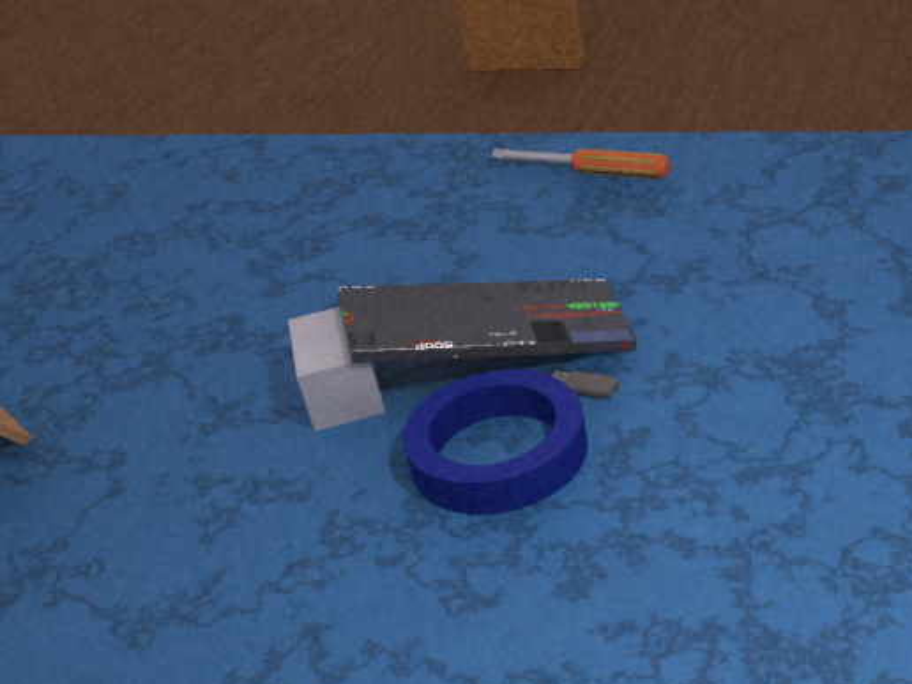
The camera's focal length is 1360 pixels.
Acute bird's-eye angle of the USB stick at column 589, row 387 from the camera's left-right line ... 29°
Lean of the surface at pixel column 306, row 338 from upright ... 90°
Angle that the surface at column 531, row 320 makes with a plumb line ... 76°
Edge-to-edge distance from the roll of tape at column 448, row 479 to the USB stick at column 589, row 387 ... 1.2cm
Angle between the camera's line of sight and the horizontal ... 33°
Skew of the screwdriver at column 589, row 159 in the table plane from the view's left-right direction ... 28°
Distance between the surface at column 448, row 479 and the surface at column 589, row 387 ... 12.4cm
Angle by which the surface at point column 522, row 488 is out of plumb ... 0°
